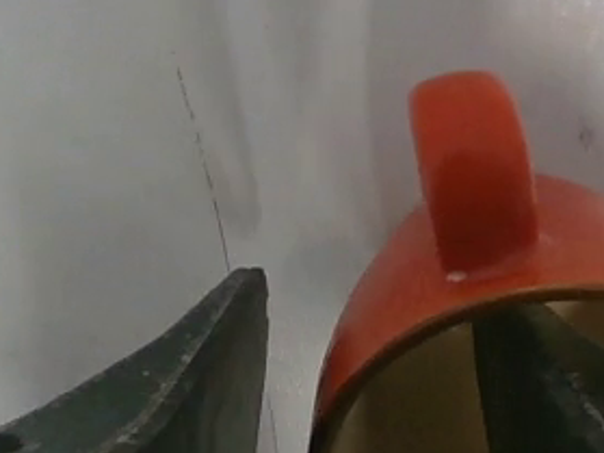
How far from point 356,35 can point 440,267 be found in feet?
0.154

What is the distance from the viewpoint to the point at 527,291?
0.327 ft

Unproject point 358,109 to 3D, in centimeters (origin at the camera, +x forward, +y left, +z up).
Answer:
(14.3, -0.9, 2.0)

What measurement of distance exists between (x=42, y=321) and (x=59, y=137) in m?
0.040

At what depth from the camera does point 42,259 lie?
16.3 cm

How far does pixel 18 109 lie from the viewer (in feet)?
0.485

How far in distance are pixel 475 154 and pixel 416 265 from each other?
2.2 cm

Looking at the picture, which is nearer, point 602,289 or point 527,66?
point 602,289

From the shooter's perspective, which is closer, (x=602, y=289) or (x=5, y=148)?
(x=602, y=289)

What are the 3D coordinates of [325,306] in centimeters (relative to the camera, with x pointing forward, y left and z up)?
(16.3, -0.4, -1.5)

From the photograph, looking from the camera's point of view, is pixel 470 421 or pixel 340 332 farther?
pixel 470 421

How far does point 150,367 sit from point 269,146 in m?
0.056

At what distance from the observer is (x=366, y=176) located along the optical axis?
14.9 cm

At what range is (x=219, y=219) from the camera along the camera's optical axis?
15.6 centimetres

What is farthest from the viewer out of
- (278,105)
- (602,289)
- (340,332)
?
(278,105)

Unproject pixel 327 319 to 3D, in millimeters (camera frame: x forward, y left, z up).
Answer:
(165, -5, -17)

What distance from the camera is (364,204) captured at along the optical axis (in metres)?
0.152

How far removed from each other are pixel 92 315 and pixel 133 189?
1.15 inches

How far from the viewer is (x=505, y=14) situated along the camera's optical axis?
13.3cm

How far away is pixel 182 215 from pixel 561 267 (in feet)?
0.249

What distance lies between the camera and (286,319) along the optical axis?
166 millimetres

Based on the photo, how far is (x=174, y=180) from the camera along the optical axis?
15.2 cm

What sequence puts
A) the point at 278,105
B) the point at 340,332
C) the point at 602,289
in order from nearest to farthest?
the point at 602,289 → the point at 340,332 → the point at 278,105
